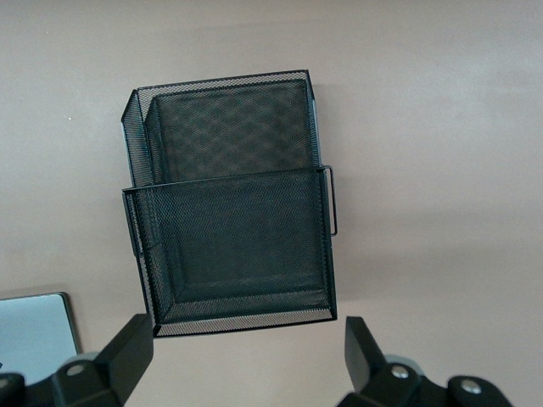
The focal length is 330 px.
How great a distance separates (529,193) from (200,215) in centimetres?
55.5

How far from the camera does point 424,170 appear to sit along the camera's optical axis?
0.54 meters

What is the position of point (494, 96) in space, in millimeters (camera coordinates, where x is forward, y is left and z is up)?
(522, -354, 174)

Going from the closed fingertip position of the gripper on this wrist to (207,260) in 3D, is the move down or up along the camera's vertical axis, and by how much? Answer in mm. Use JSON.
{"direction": "down", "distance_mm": 37}

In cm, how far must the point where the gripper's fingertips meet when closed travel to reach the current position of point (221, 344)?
48.2

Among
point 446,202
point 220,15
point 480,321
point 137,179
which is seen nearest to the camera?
point 137,179

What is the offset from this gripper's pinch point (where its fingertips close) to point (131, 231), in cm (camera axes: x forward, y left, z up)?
(25.1, 16.9, 2.6)

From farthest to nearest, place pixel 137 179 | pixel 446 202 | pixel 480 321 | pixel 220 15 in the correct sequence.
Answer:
pixel 480 321 > pixel 446 202 > pixel 220 15 > pixel 137 179

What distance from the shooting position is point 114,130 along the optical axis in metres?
0.53

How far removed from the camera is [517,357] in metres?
0.60

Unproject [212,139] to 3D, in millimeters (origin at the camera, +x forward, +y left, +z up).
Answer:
(535, 100, 107)

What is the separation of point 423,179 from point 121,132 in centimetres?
50.4

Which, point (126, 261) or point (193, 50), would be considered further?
point (126, 261)

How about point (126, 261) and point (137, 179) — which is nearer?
point (137, 179)

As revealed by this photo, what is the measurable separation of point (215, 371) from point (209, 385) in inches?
1.26

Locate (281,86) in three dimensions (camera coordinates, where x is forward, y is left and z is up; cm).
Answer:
(52.1, -1.2, 18.8)

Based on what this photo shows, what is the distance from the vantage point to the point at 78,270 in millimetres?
574

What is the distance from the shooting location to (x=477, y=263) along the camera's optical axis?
56.8 centimetres

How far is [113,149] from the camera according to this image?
0.54 meters

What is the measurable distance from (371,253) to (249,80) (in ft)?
1.15

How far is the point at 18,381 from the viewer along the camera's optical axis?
0.355ft

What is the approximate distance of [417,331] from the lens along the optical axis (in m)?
0.59

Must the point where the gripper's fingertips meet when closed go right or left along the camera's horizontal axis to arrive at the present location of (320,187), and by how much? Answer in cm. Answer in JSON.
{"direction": "right", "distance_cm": 7.0}

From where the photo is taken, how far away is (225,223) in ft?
1.82

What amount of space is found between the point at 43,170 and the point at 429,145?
642 mm

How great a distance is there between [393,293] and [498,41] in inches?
17.40

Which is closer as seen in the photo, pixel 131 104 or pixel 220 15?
pixel 131 104
